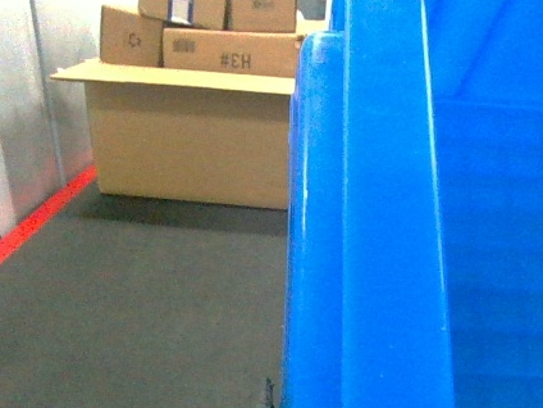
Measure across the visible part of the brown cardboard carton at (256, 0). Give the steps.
Physical span ≈ 11.3 cm
Edge pixels: (229, 0), (296, 0)
Span in the image = 296 − 229 = 67 px
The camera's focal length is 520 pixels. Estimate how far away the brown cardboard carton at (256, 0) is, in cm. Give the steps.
Distance = focal length × physical span / span in the image = 520 × 11.3 / 67 = 87.7 cm
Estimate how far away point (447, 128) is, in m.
0.284
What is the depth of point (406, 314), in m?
0.074
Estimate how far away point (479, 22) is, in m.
0.233
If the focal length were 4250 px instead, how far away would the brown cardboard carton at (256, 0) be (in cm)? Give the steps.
Distance = focal length × physical span / span in the image = 4250 × 11.3 / 67 = 716.8 cm
